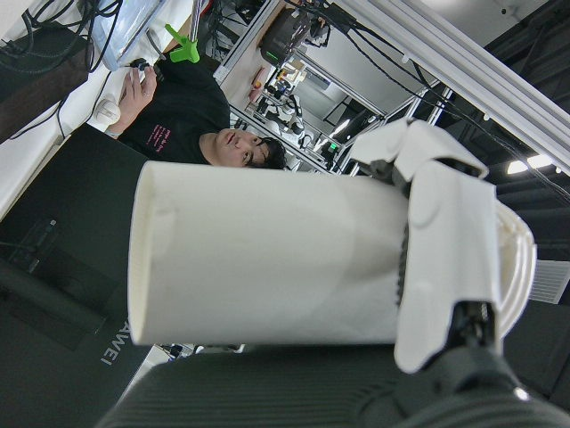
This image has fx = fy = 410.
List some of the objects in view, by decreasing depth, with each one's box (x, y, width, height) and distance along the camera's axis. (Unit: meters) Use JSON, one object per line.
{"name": "green plastic clamp", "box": [165, 24, 35, 39], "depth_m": 1.106}
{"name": "white round device", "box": [94, 99, 26, 27], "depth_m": 1.026}

